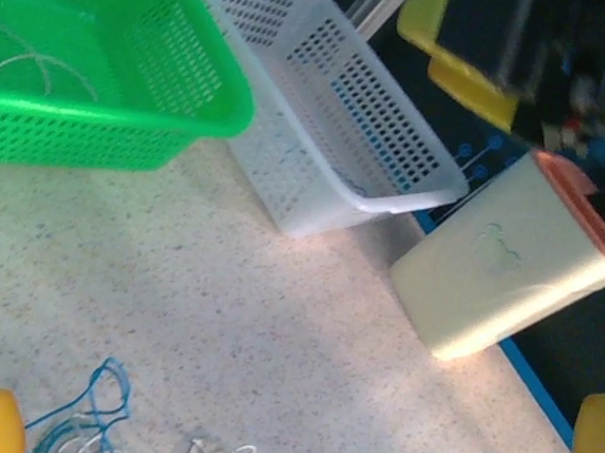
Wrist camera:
point column 545, row 208 depth estimate	50.0 cm
range offset point column 142, row 340 behind point column 508, row 86	14.2 cm
point column 179, row 316 depth estimate	40.8 cm
point column 351, row 5 range from camera	81.9 cm
point column 291, row 250 observed depth	53.9 cm
distance between point column 545, row 208 and point column 565, row 429	33.7 cm
point column 565, row 429 distance from viewpoint	68.5 cm
